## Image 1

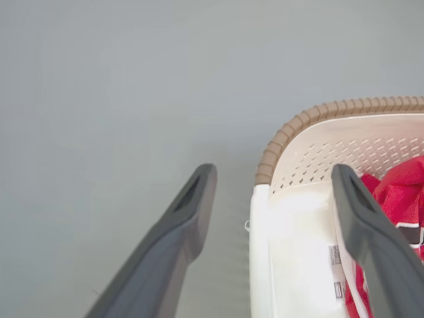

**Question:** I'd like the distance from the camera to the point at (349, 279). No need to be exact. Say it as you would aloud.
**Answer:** Twenty-five centimetres.

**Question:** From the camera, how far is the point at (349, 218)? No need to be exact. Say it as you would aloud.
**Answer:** Eight centimetres.

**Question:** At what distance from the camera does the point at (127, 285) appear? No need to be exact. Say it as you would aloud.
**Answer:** Seven centimetres.

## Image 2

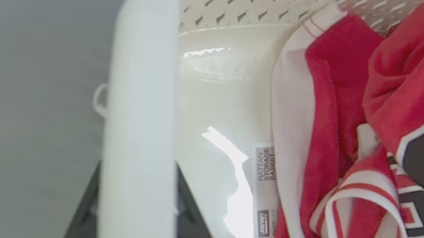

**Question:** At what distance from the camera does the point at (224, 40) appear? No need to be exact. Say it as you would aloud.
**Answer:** Twenty-two centimetres.

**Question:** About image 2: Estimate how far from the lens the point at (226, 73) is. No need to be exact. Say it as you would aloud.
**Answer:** Twenty-three centimetres.

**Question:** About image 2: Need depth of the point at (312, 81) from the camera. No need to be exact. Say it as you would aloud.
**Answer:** Twenty-two centimetres.

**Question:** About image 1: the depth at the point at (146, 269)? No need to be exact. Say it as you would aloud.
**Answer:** Seven centimetres.

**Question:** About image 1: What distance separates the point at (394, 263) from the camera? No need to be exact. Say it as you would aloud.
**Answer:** Six centimetres.

